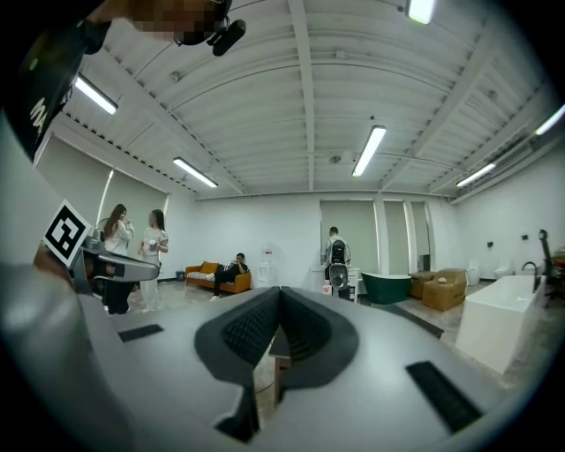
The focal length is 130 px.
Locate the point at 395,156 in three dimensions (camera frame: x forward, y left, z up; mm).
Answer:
(1777, -1958, 1164)

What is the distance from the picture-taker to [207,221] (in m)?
3.882

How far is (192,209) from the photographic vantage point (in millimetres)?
3905

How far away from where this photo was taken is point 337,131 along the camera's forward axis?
1655mm

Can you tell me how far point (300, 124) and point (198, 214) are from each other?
13.307 ft

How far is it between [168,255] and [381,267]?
5.676 m

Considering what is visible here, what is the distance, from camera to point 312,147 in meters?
1.876

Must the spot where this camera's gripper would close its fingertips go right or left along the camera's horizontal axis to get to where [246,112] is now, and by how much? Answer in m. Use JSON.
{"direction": "left", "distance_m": 0.469}

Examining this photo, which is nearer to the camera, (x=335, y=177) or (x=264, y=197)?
(x=335, y=177)

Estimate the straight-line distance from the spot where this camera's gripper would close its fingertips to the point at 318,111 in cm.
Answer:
201.3

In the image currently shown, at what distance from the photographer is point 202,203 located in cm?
406.7

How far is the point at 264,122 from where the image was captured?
1588 millimetres

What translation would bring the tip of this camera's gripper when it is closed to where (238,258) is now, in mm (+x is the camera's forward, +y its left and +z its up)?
(3163, 1132, -850)

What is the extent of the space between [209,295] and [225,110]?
344.9 cm

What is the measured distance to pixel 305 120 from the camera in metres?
1.543

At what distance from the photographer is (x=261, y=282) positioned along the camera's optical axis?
2.848m

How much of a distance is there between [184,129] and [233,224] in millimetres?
2638

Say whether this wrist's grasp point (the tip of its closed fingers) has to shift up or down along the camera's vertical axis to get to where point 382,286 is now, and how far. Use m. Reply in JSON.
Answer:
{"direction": "down", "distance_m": 1.226}

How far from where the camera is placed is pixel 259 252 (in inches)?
133.55

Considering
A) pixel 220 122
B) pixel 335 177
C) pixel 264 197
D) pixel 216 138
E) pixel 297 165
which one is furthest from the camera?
pixel 264 197

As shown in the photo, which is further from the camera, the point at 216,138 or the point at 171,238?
the point at 171,238

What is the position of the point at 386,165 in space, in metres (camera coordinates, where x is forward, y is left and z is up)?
(2.242, -2.151, 1.204)

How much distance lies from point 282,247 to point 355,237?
188.0cm

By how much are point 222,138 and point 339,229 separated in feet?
10.458

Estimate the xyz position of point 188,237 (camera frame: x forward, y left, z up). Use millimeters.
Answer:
(3732, 3029, -473)

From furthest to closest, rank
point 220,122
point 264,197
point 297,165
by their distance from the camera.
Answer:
point 264,197
point 297,165
point 220,122
